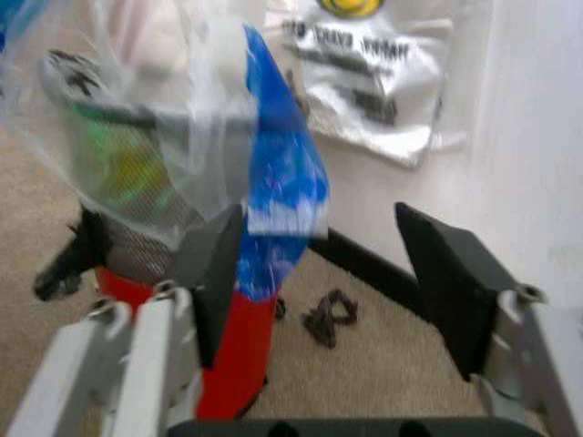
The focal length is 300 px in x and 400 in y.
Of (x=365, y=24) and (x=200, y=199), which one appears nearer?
(x=200, y=199)

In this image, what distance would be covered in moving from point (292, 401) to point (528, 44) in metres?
0.43

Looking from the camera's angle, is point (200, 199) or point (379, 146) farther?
point (379, 146)

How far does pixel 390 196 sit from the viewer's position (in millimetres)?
491

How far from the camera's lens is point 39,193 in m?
0.68

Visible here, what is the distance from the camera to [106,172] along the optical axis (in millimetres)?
216

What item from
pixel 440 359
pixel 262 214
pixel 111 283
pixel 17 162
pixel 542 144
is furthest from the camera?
pixel 17 162

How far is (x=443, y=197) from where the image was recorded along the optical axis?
0.44 m

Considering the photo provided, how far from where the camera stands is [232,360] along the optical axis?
0.32 meters

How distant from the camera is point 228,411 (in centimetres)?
33.8

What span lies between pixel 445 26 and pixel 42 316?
629 millimetres

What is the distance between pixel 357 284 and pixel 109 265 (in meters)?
0.41

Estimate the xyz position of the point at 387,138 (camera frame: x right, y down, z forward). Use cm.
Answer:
(15.5, -9.5, 45.9)

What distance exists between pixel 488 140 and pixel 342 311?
0.921 feet

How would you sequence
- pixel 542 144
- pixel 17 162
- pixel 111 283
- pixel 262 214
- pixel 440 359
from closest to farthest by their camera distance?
pixel 262 214, pixel 111 283, pixel 542 144, pixel 440 359, pixel 17 162

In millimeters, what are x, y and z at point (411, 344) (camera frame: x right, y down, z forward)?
(190, 143, 453)

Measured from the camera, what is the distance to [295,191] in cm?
19.7

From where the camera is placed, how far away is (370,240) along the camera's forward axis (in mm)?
531

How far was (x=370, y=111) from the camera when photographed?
46.8 centimetres

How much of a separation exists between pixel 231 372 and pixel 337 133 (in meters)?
0.32

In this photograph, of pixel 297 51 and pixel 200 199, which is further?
pixel 297 51

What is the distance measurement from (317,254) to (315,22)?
32.1 cm

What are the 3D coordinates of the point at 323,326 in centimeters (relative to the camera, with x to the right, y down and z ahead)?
(5.7, 12.4, 46.2)
